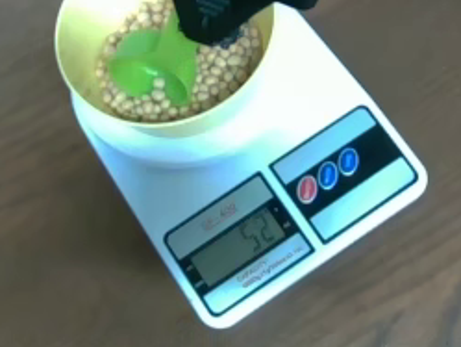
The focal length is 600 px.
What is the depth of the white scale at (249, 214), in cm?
35.3
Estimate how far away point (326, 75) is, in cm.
35.9
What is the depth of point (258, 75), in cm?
29.9
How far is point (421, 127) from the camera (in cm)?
36.6
